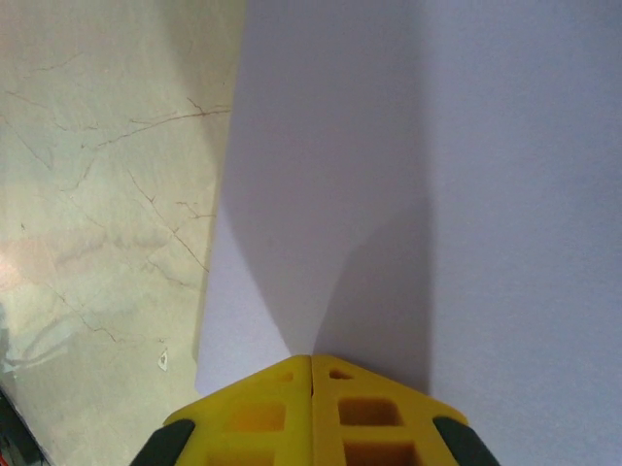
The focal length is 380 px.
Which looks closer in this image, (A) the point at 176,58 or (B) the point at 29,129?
(A) the point at 176,58

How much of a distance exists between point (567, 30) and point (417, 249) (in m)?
0.040

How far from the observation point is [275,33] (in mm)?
83

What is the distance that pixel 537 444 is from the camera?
66 mm

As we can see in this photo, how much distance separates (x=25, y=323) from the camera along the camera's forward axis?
0.242m

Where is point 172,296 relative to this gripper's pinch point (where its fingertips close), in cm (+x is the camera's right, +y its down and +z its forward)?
(-4.7, -1.4, 3.6)

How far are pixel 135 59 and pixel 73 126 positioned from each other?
54mm

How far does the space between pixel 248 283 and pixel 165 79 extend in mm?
63

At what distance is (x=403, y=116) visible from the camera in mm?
69

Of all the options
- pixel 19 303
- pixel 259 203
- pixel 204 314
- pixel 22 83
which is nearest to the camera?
pixel 259 203

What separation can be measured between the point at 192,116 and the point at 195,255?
0.041m

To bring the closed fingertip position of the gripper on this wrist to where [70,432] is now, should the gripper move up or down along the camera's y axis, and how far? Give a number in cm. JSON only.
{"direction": "down", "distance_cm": 8.6}

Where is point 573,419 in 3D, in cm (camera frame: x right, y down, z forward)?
(4.4, 3.0, 6.2)

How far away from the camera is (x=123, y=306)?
152mm

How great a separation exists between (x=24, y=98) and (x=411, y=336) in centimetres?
19.8

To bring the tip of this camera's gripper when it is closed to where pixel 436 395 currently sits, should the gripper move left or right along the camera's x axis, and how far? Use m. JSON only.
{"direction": "right", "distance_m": 0.024}

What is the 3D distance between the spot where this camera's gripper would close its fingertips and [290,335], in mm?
12

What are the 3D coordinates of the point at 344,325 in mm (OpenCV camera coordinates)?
(8, 20, 85)

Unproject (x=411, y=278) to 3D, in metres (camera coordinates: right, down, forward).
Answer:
(0.020, 0.008, 0.073)

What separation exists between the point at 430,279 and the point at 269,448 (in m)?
0.040

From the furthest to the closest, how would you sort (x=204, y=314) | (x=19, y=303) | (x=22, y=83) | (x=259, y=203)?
(x=19, y=303), (x=22, y=83), (x=204, y=314), (x=259, y=203)

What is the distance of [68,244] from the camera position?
17.5cm

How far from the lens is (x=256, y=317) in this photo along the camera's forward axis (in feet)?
0.340

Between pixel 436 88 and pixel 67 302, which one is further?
pixel 67 302

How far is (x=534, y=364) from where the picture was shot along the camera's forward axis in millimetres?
64

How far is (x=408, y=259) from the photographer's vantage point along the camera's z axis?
2.86 inches
